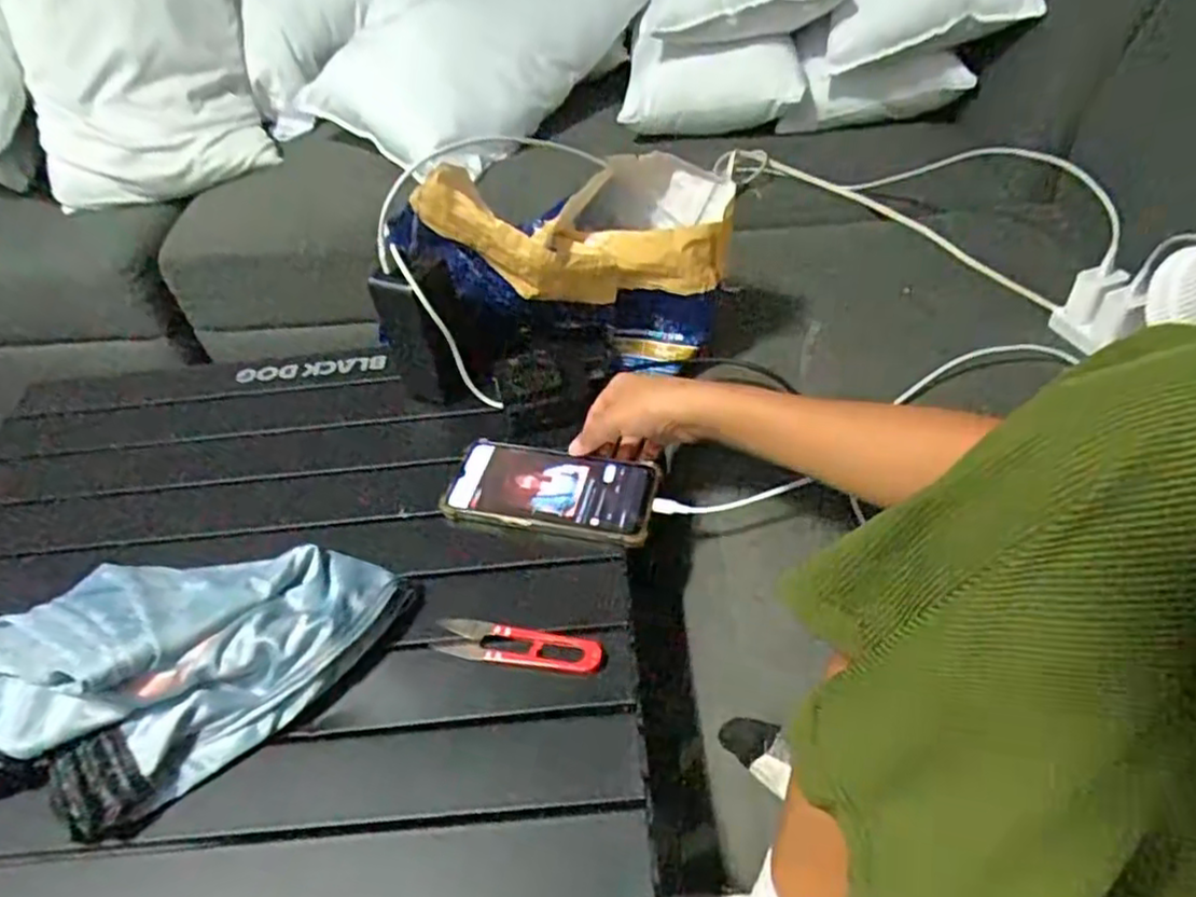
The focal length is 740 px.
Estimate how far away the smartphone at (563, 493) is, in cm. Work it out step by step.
Opposite edges: (454, 476), (652, 508)
Actual size across the line of sight ≈ 16.3 cm
Apparent size = √((652 - 454)² + (508 - 476)²) = 201 px
Distance from the camera = focal length × actual size / apparent size = 740 × 16.3 / 201 = 60.0 cm
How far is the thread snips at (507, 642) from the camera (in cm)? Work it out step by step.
Opposite edges: (435, 642), (601, 666)
Actual size across the line of sight ≈ 11.5 cm
Apparent size = √((601 - 435)² + (666 - 642)²) = 168 px
Distance from the camera = focal length × actual size / apparent size = 740 × 11.5 / 168 = 50.7 cm
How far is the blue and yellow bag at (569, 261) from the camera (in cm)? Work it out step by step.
Opposite edges: (405, 212), (733, 212)
Actual size across the line of sight ≈ 30.7 cm
Apparent size = 733 - 405 = 328 px
Distance from the camera = focal length × actual size / apparent size = 740 × 30.7 / 328 = 69.3 cm
